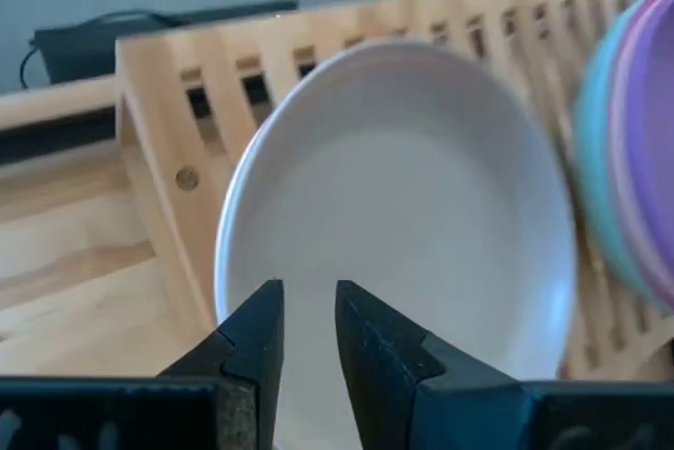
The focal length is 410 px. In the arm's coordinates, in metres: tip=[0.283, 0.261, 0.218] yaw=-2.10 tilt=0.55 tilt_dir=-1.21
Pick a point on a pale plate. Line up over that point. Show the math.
Pale plate: pixel (396, 194)
Spot straight below the gripper: (190, 271)
Offset right in the picture: about 0.066 m
Offset up in the picture: about 0.040 m
Picture right, in the arm's axes = (cos(yaw), sin(yaw)) = (cos(-2.10), sin(-2.10)) = (-0.505, -0.863)
Picture up, in the arm's axes = (-sin(yaw), cos(yaw)) = (0.863, -0.505)
Move = offset right * picture right + offset up * picture up = 0.066 * (-0.505, -0.863) + 0.040 * (0.863, -0.505) = (0.001, -0.077) m
Target = tip + move = (0.283, 0.261) + (0.001, -0.077) = (0.284, 0.184) m
Distance to move = sqrt(0.001^2 + (-0.077)^2) = 0.077 m
Lined up before moving (within 0.02 m)? 0.077 >= 0.02, so no
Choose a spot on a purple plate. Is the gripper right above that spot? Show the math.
Purple plate: pixel (652, 79)
Spot straight below the gripper: (190, 271)
Offset right in the picture: about 0.196 m
Offset up in the picture: about 0.098 m
Picture right, in the arm's axes = (cos(yaw), sin(yaw)) = (cos(-2.10), sin(-2.10)) = (-0.505, -0.863)
Picture up, in the arm's axes = (-sin(yaw), cos(yaw)) = (0.863, -0.505)
Move = offset right * picture right + offset up * picture up = 0.196 * (-0.505, -0.863) + 0.098 * (0.863, -0.505) = (-0.014, -0.219) m
Target = tip + move = (0.283, 0.261) + (-0.014, -0.219) = (0.269, 0.042) m
Distance to move = sqrt((-0.014)^2 + (-0.219)^2) = 0.219 m
Lined up (within 0.02 m)? 0.219 >= 0.02, so no
